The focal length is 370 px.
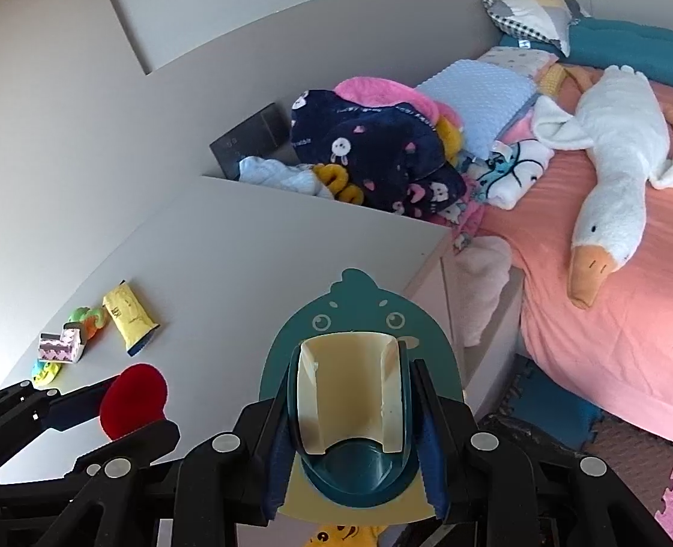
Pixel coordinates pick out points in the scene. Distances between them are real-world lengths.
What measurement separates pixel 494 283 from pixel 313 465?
587mm

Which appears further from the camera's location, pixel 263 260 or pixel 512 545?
pixel 263 260

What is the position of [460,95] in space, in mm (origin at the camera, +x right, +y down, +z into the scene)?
(299, -438, 792)

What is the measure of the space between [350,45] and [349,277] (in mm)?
848

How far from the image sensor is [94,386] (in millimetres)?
165

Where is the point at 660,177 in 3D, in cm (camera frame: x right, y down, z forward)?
(74.7, -23.2, 58.8)

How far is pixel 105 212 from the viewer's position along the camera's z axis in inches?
20.81

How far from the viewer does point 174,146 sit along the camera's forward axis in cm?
58.5

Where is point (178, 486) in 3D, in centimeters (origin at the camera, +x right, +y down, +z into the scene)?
(-3.3, 4.3, 6.1)

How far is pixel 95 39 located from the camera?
40.4cm

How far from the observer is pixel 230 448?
75mm

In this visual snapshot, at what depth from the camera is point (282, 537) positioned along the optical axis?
283 mm

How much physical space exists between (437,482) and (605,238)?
61.8 cm

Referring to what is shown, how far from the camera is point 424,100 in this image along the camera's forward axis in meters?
0.61

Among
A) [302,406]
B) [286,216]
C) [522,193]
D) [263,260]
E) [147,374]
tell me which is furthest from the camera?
[522,193]

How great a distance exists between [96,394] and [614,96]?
1.09m

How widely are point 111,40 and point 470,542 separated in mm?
1221

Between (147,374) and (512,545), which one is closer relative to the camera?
(512,545)

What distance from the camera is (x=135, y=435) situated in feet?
0.44

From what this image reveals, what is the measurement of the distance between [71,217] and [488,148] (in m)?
0.80

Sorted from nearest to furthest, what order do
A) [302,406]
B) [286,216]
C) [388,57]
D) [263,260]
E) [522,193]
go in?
[302,406]
[263,260]
[286,216]
[522,193]
[388,57]

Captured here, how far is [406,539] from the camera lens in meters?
0.59
